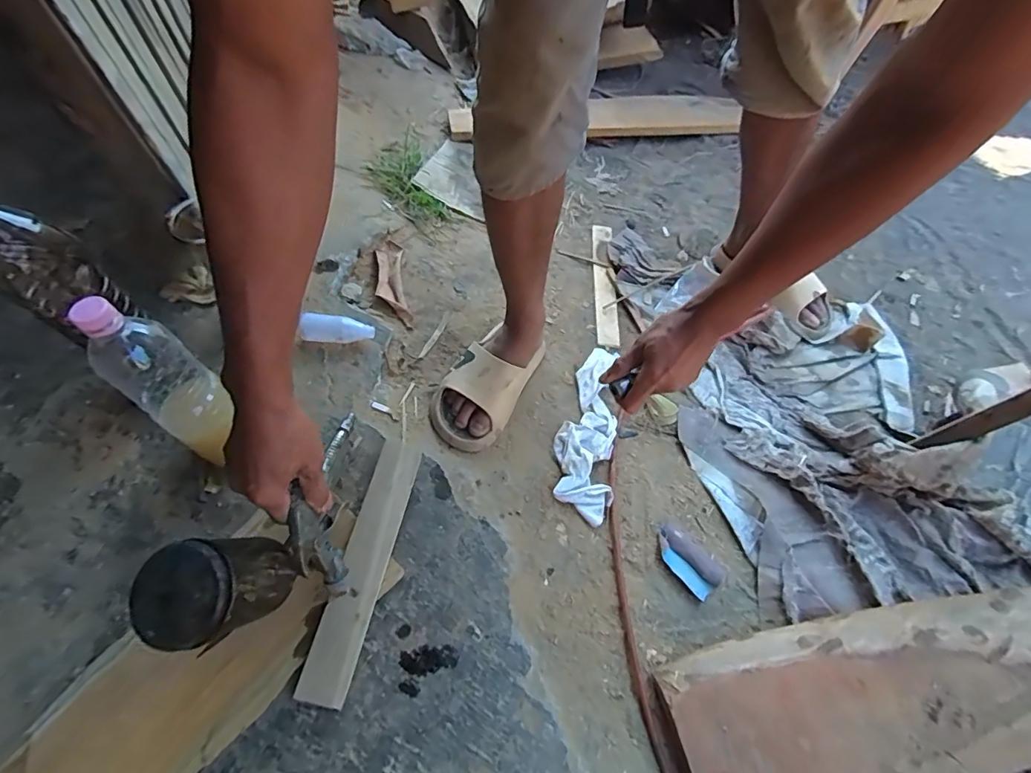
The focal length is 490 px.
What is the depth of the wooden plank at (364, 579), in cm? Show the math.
Edges: (405, 441), (317, 706)
Real size ≈ 32.2 cm
Size in the image = √((405 - 317)² + (706 - 441)²) = 279 px
Distance from the camera = focal length × real size / size in the image = 490 × 32.2 / 279 = 56.6 cm
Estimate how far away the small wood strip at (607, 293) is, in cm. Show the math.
Edges: (600, 225), (608, 348)
Real size ≈ 24.4 cm
Size in the image = √((608 - 600)² + (348 - 225)²) = 123 px
Distance from the camera = focal length × real size / size in the image = 490 × 24.4 / 123 = 97.2 cm
